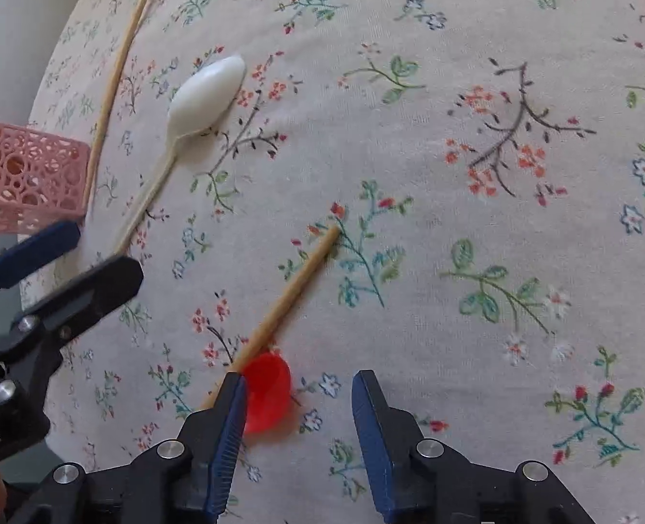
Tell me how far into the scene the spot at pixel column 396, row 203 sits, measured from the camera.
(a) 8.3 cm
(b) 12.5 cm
(b)
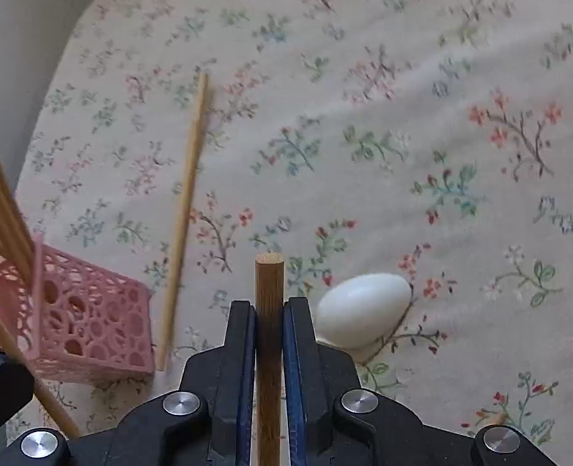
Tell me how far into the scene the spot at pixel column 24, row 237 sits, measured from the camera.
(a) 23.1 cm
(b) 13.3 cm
(a)
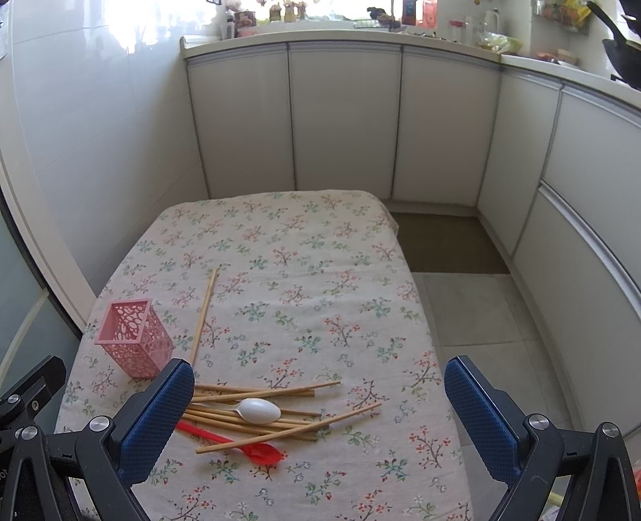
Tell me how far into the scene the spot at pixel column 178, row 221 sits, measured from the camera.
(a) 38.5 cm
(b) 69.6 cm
(b)
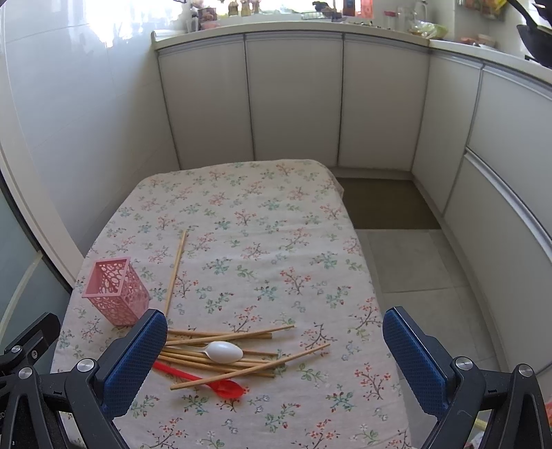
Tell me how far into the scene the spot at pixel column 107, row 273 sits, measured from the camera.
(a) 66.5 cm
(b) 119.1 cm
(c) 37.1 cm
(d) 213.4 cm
(c)
